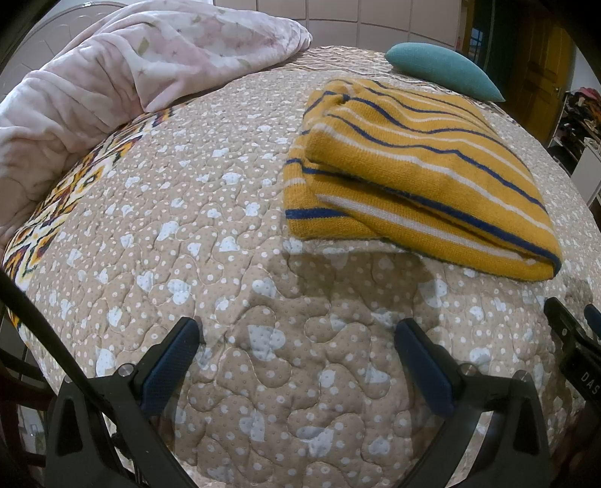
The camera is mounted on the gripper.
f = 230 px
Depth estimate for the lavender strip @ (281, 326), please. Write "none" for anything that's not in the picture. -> none
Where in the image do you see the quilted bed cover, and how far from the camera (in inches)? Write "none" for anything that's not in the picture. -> (210, 233), 5.5 inches
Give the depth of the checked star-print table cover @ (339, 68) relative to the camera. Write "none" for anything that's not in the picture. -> none
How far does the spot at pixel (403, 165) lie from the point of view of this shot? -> 4.0 inches
